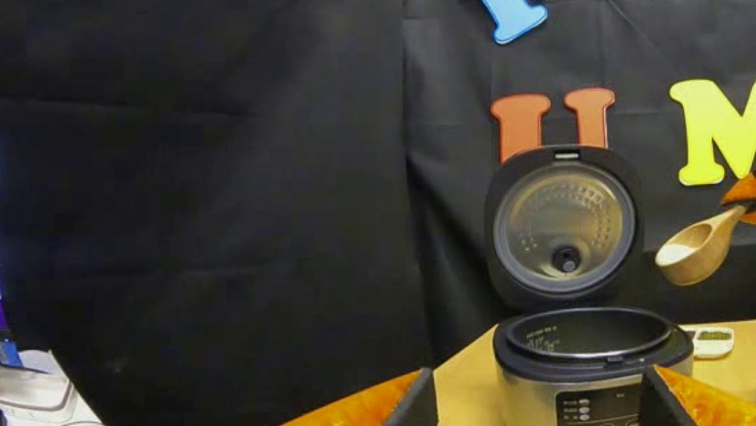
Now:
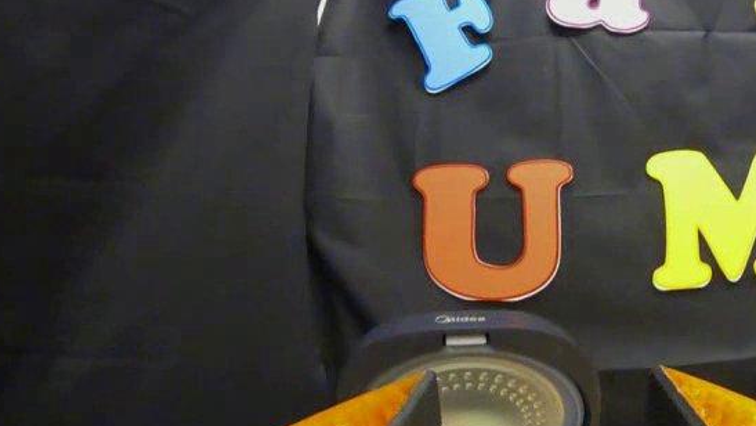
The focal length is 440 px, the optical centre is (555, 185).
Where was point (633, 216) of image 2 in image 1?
[662, 128]
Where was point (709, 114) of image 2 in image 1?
[717, 53]
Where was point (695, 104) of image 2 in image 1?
[706, 46]
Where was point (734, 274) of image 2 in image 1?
[742, 173]
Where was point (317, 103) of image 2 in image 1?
[405, 55]
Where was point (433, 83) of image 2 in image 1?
[501, 36]
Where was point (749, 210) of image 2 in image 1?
[751, 124]
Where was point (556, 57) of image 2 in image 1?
[596, 13]
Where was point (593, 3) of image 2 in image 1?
out of view
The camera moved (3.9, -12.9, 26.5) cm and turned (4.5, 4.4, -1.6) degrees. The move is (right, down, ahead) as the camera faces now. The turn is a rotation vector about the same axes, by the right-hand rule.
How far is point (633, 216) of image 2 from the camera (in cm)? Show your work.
In image 1: (662, 128)
Lens distortion: too large to triangulate
Estimated depth ≈ 79.9 cm
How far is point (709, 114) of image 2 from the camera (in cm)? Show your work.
In image 1: (717, 53)
Lens distortion: too large to triangulate
Estimated depth ≈ 82.1 cm
